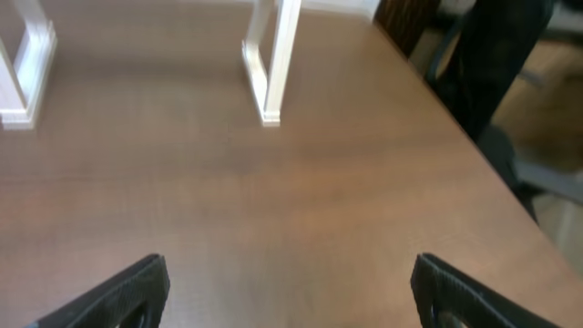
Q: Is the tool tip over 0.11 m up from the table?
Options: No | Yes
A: Yes
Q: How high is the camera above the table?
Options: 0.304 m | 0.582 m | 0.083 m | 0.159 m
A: 0.304 m
